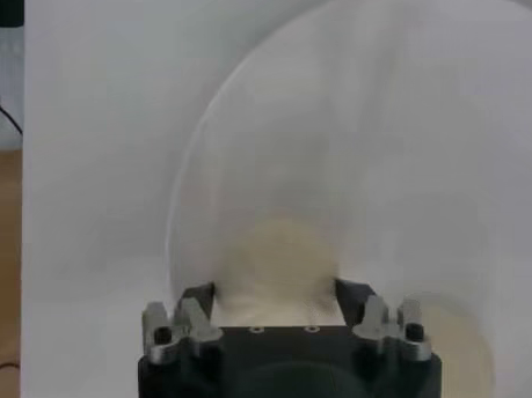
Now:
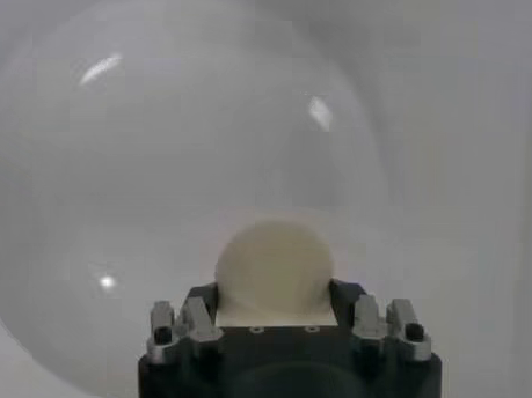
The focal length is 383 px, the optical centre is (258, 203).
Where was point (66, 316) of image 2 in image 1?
hidden
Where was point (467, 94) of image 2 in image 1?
out of view
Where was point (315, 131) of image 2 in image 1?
out of view
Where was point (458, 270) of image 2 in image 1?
out of view
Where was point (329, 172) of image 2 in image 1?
out of view
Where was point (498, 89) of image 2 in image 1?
out of view
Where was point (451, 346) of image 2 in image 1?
out of view
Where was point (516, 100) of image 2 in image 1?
out of view
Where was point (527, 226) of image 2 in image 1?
out of view
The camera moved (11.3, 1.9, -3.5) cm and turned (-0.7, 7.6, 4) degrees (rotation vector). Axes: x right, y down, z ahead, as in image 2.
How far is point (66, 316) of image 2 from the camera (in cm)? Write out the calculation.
Same point in image 1: hidden, so can't triangulate
Depth: about 28.1 cm
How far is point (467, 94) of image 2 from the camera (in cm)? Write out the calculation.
Same point in image 1: out of view, so can't triangulate
Depth: about 34.8 cm
